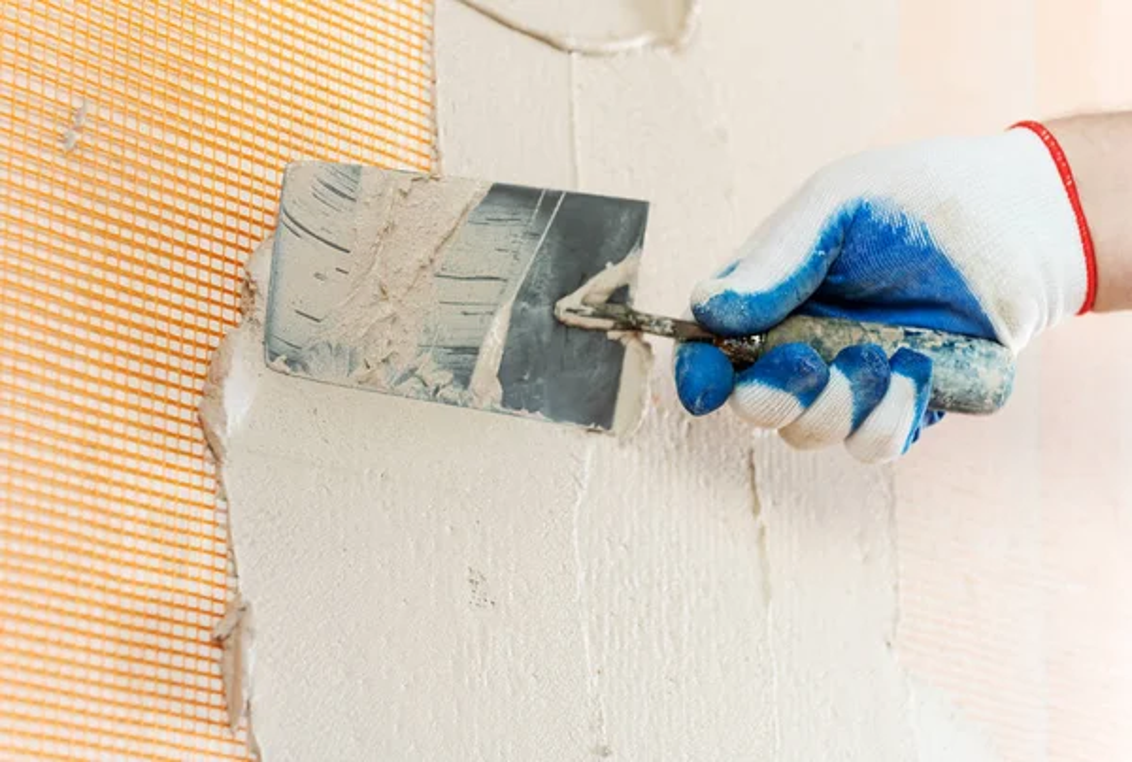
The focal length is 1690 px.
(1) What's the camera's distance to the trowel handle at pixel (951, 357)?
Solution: From where the picture was taken, the trowel handle at pixel (951, 357) is about 24.4 in away.
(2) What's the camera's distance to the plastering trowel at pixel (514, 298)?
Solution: From where the picture was taken, the plastering trowel at pixel (514, 298) is about 24.6 in away.
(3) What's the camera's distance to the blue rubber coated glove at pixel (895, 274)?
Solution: From where the picture was taken, the blue rubber coated glove at pixel (895, 274) is about 25.8 in away.
